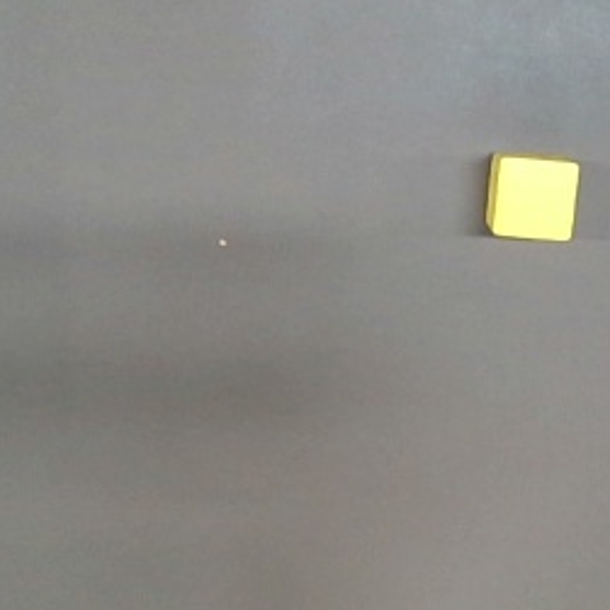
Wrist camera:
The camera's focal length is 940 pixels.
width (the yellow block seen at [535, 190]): 5.5 cm
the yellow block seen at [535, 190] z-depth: 59.1 cm
